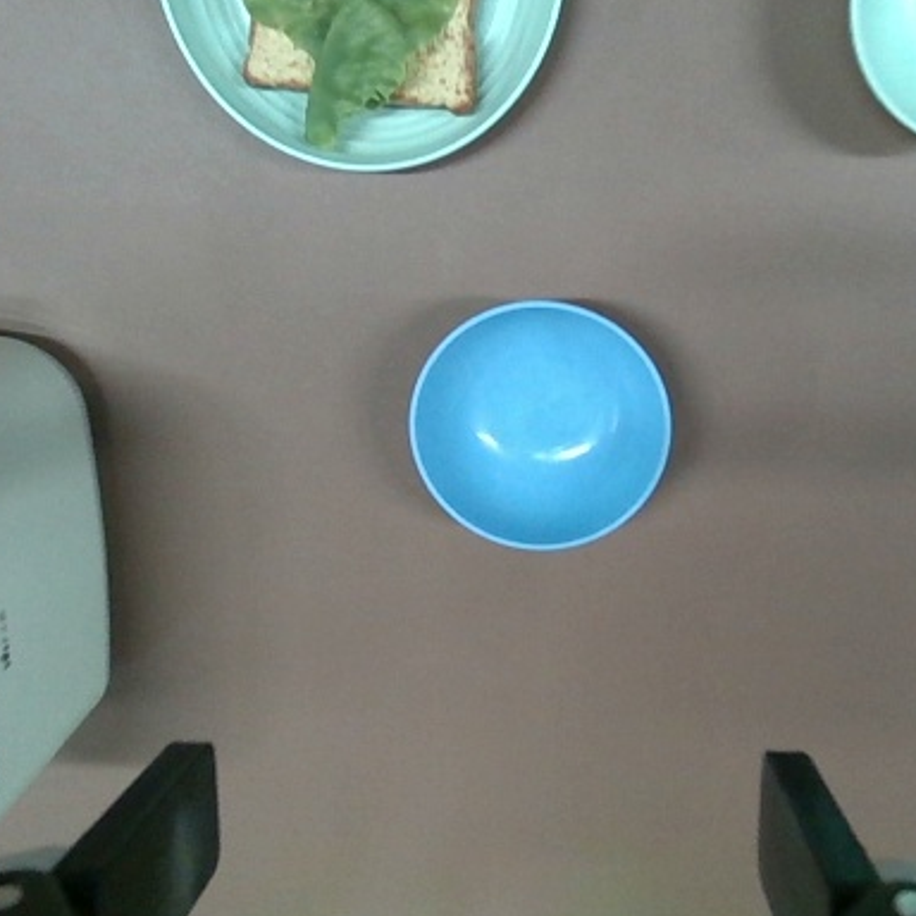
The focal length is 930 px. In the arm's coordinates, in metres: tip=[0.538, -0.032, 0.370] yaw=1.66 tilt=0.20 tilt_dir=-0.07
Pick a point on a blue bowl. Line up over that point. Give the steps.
Blue bowl: pixel (537, 423)
Spot straight below the gripper: (549, 380)
Offset right in the picture ≈ -0.007 m
Offset up in the picture ≈ -0.025 m
Picture right, in the arm's axes = (cos(yaw), sin(yaw)) = (cos(1.66), sin(1.66)) = (-0.089, 0.996)
Picture up, in the arm's axes = (-sin(yaw), cos(yaw)) = (-0.996, -0.089)
Move = offset right × picture right + offset up × picture up = -0.007 × (-0.089, 0.996) + (-0.025) × (-0.996, -0.089) = (0.026, -0.005) m
New position = tip + move = (0.538, -0.032) + (0.026, -0.005) = (0.564, -0.037) m
Distance to move = √(0.026² + (-0.005)²) = 0.026 m
Lined up before moving (within 0.02 m)? 0.026 ≥ 0.02, so no
